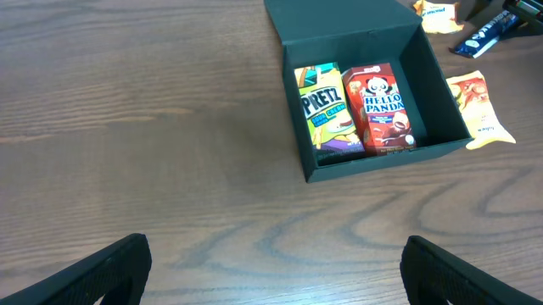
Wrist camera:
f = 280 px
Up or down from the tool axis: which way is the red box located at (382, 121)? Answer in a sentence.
In the tool frame, pointing straight at the red box located at (382, 121) requires the gripper to move down.
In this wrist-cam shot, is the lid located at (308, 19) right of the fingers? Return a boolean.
True
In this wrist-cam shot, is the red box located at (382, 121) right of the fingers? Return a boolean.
True
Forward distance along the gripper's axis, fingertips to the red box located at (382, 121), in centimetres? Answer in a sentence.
The approach-axis offset between the TCP and the red box located at (382, 121) is 27.7 centimetres.
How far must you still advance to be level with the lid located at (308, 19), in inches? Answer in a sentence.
The fingertips would draw level with the lid located at (308, 19) after a forward move of 15.0 inches.
